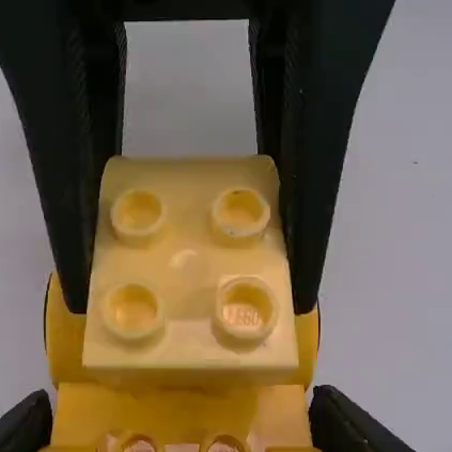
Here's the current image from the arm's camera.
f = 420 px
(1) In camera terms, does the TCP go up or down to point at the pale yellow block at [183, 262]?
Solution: Should be up.
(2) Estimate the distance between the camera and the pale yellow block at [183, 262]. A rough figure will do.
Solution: I'd estimate 7 centimeters.
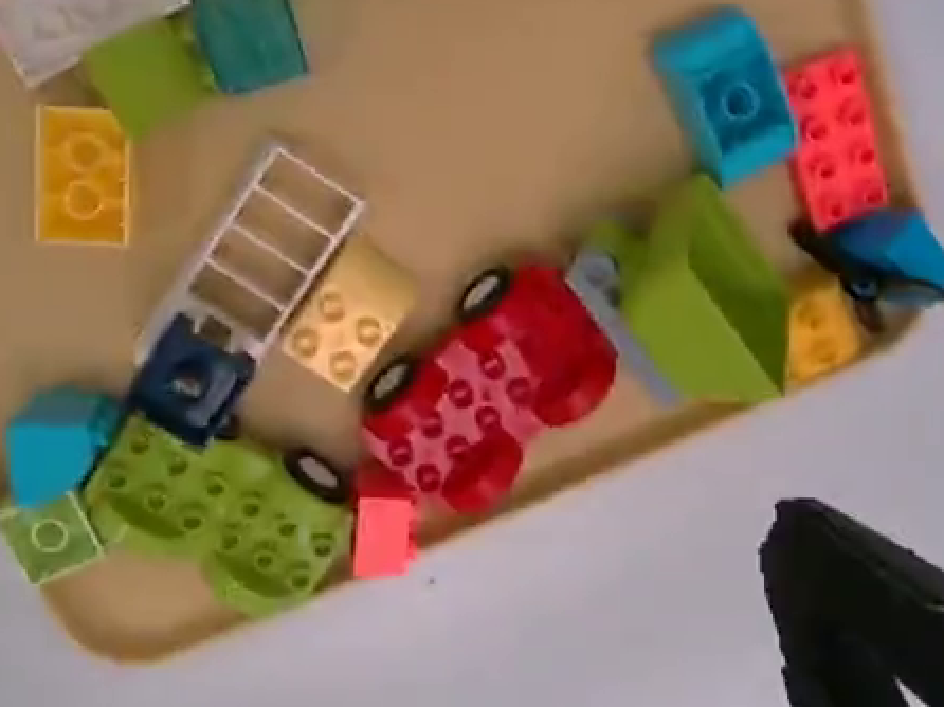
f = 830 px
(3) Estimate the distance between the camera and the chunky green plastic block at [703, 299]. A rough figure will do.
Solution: I'd estimate 27 centimeters.
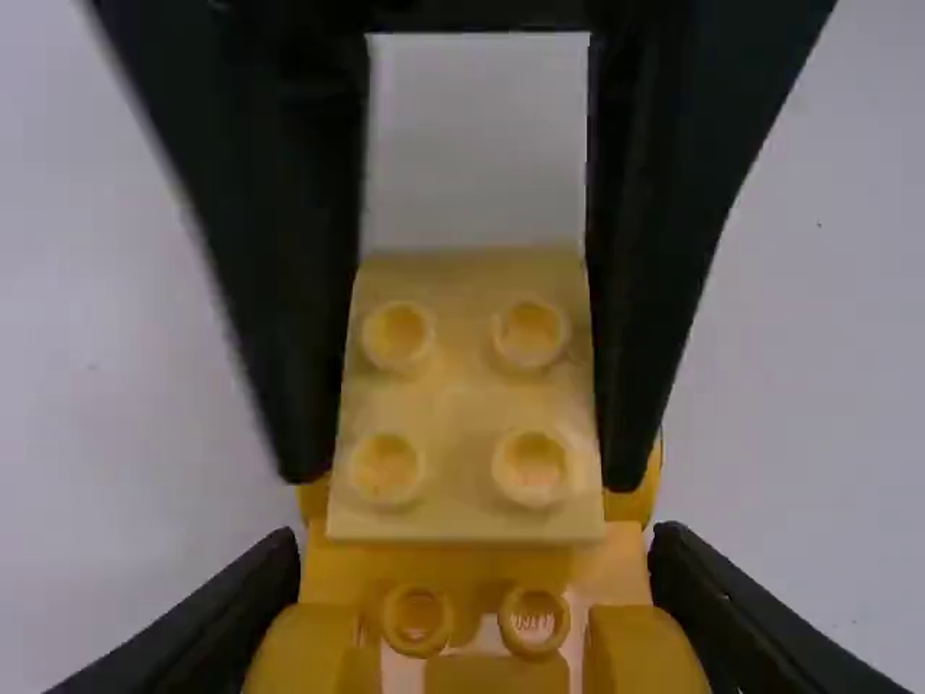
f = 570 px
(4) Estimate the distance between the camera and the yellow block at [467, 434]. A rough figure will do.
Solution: I'd estimate 8 centimeters.
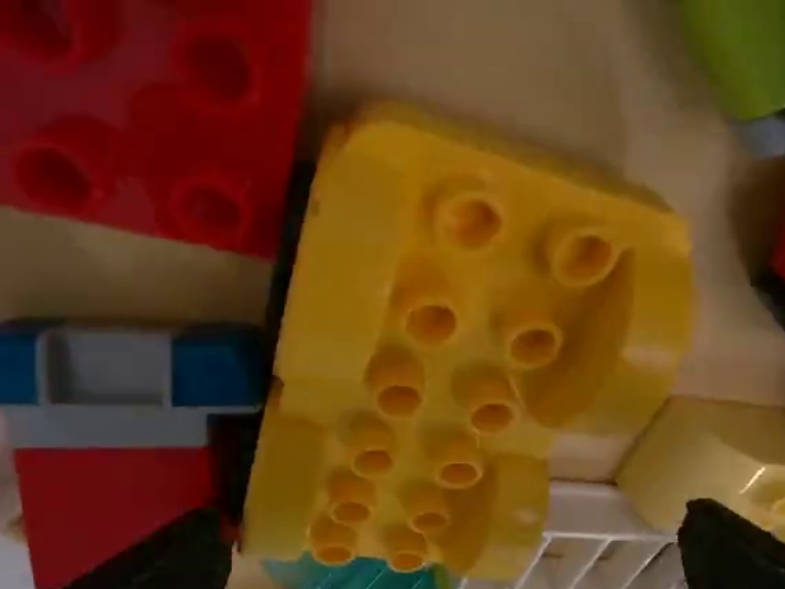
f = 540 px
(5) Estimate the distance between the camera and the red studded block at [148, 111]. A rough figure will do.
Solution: I'd estimate 6 centimeters.
